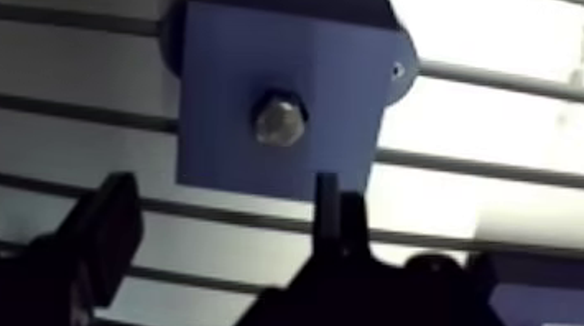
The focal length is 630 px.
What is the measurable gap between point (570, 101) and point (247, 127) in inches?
6.70

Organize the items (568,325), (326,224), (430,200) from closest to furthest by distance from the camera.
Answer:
(326,224), (430,200), (568,325)

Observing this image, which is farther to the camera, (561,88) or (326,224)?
(561,88)

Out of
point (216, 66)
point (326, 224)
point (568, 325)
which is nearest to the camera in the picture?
point (326, 224)

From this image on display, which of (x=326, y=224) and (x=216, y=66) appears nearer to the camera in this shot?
(x=326, y=224)

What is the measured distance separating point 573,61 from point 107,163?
0.797ft

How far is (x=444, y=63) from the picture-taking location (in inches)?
11.47

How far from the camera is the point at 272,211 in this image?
0.334m

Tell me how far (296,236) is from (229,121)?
12.8 cm

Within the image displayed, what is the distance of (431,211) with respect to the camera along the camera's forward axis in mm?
331

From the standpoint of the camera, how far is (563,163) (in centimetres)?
31.1

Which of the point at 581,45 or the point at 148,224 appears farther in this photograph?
the point at 148,224

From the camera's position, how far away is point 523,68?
11.26 inches

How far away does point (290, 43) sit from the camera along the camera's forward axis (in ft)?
0.702

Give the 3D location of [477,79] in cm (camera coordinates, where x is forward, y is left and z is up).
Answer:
(29.5, -9.0, 4.0)

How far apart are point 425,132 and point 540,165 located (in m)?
0.067

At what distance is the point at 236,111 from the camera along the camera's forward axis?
0.744 feet

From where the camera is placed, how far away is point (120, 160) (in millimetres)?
324

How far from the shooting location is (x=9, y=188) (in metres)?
0.337

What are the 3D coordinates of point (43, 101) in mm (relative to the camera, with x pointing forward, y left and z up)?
(312, 131, 31)

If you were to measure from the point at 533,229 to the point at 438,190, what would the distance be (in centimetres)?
6.4

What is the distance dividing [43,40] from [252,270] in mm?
170

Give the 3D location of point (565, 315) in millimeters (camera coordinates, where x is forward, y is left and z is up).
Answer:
(361, -169, -97)
